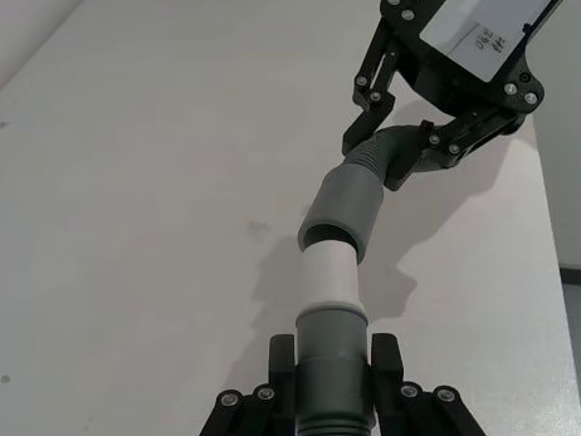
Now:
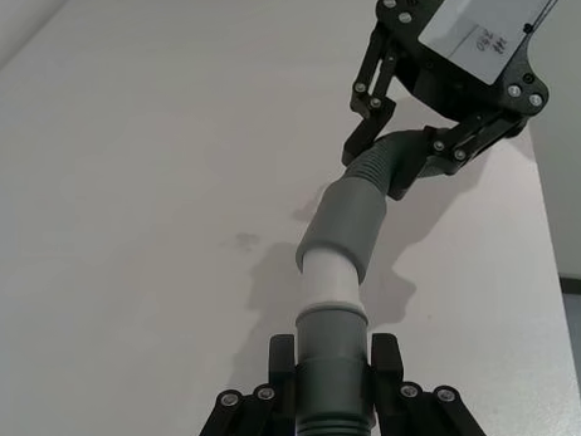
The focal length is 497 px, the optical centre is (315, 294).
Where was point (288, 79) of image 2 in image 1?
[295, 77]
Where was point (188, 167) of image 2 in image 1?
[198, 164]
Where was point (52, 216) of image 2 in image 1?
[70, 213]
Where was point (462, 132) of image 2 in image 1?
[457, 127]
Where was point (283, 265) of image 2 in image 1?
[291, 258]
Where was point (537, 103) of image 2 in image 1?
[532, 101]
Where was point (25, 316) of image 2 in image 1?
[48, 307]
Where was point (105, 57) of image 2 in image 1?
[117, 57]
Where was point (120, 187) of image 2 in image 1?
[134, 185]
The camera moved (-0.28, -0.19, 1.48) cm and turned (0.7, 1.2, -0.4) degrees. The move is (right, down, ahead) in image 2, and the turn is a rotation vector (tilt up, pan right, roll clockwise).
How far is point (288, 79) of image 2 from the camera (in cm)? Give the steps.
In image 1: (295, 77)
Lens distortion: small
Corrected for the turn = (295, 77) rotated by (-0.7, -1.2, 0.4) degrees = (286, 84)
Disparity in y = 84 - 79 = 5 px, too small to triangulate
Estimated depth ~ 51.5 cm
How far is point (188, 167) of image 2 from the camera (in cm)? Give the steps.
In image 1: (198, 164)
Lens distortion: small
Corrected for the turn = (198, 164) rotated by (-0.7, -1.2, 0.4) degrees = (188, 169)
Disparity in y = 169 - 167 = 2 px, too small to triangulate
Estimated depth ~ 41.6 cm
